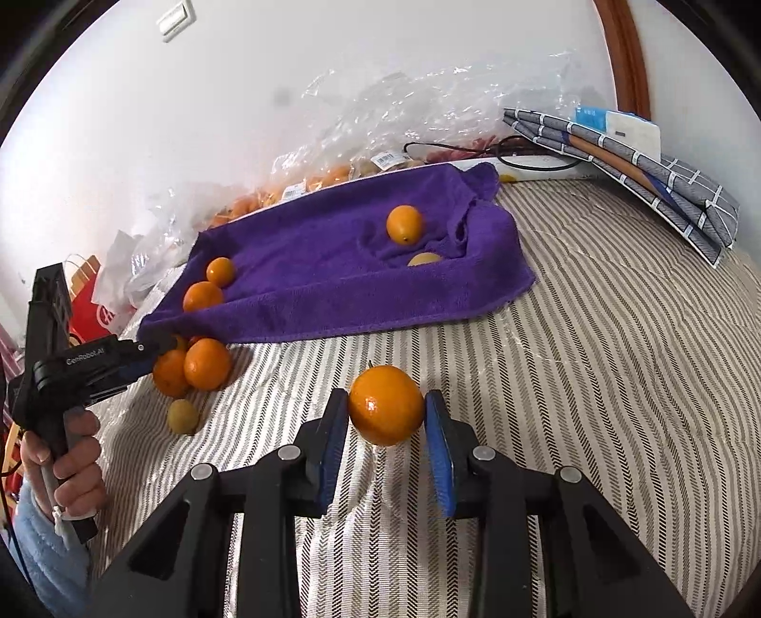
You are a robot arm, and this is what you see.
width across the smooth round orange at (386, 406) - 3.1 cm.
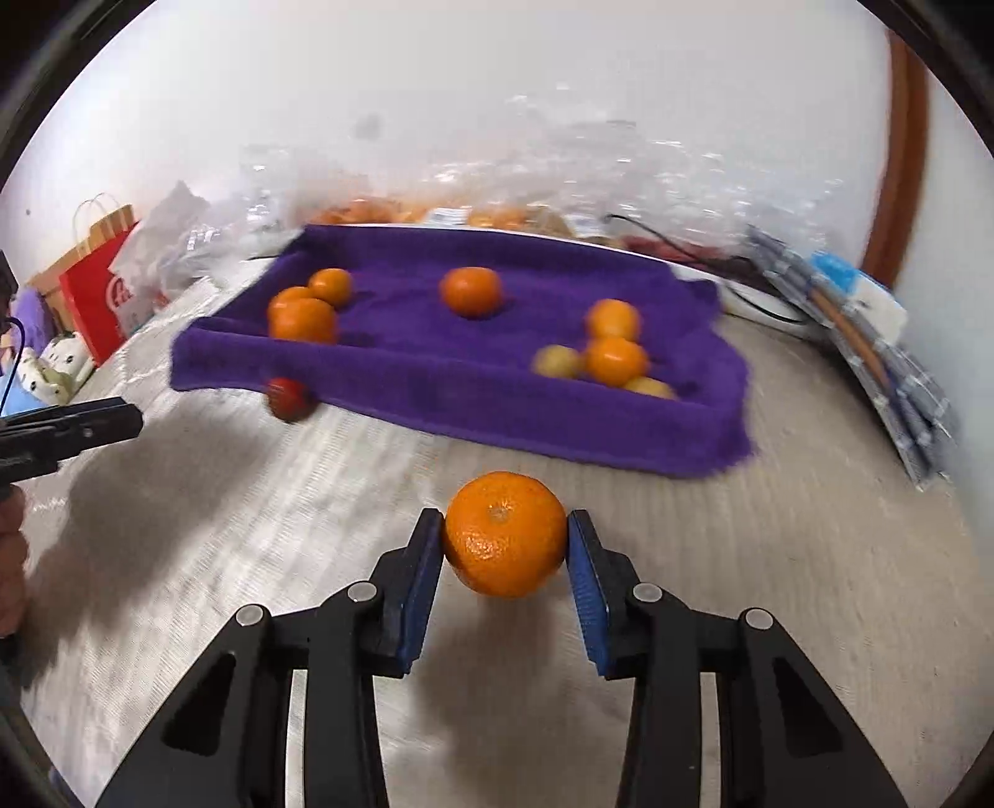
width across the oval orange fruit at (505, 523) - 3.6 cm.
